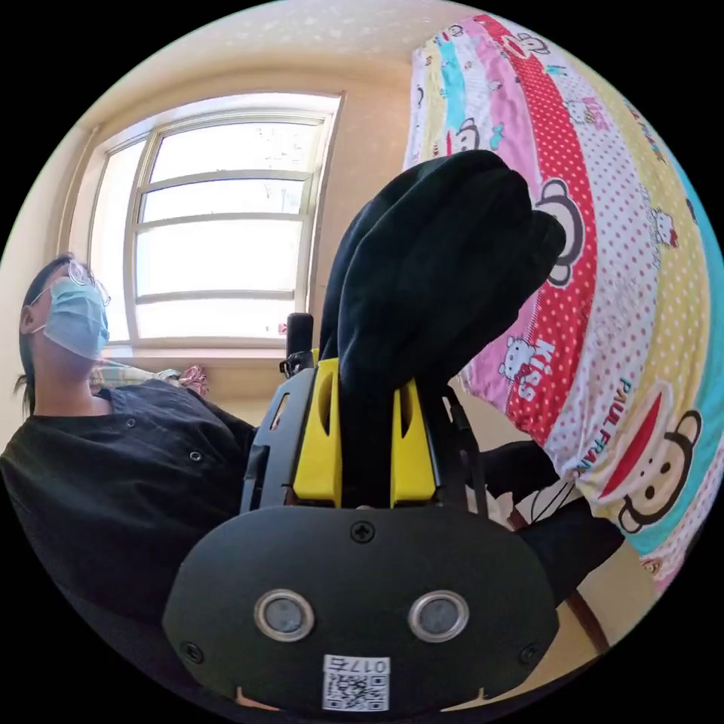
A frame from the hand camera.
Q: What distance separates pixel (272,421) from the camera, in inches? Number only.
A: 3.2
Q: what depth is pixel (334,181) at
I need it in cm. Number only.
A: 83.2
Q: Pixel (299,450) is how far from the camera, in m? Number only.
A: 0.072
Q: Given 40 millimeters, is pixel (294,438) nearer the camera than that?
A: No.
